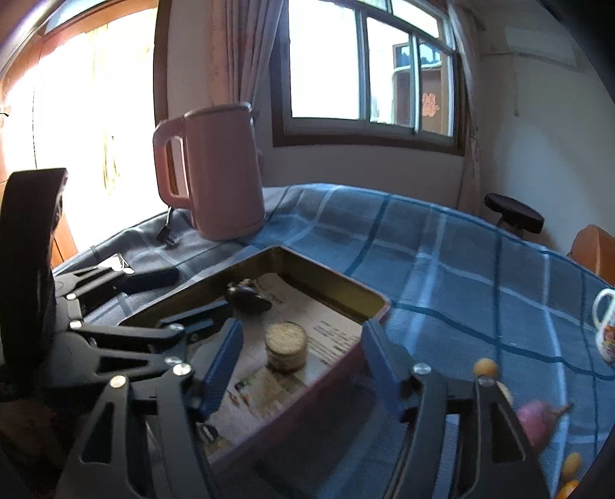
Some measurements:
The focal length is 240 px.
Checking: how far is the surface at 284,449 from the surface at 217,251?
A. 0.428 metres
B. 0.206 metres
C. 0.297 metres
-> C. 0.297 metres
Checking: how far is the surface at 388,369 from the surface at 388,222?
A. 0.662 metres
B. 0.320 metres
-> B. 0.320 metres
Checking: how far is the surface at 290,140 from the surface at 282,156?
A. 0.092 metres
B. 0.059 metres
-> A. 0.092 metres
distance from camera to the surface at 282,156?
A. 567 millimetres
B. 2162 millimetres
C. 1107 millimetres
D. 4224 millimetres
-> C. 1107 millimetres
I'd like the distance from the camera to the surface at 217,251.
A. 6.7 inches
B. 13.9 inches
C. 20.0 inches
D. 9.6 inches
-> B. 13.9 inches
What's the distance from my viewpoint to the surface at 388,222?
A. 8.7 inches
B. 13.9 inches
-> B. 13.9 inches
